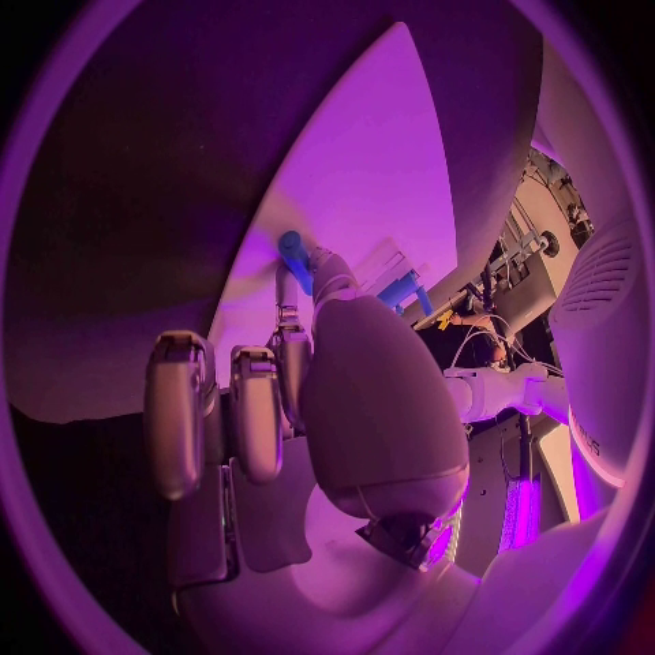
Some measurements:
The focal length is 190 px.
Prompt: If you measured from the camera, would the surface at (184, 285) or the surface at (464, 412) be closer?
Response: the surface at (184, 285)

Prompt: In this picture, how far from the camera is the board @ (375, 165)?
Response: roughly 85 millimetres

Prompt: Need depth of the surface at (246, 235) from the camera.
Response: roughly 92 millimetres

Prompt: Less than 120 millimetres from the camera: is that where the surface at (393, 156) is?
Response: yes

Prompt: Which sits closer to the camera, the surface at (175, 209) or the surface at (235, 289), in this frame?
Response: the surface at (175, 209)

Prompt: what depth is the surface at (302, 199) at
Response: roughly 87 millimetres

